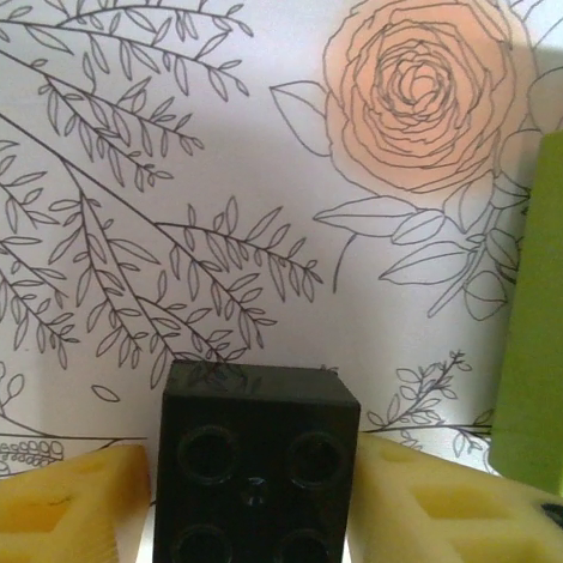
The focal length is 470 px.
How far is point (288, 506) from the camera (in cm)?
7.8
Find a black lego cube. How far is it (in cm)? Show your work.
Position in the image: (259, 440)
Edges: (159, 465), (351, 478)
Size in pixels = √((351 − 159)² + (478 − 465)²) = 192 px
Real size ≈ 3.2 cm
Distance from the camera = focal length × real size / size in pixels = 470 × 3.2 / 192 = 7.8 cm
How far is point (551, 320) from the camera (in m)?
0.08
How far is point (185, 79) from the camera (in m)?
0.09
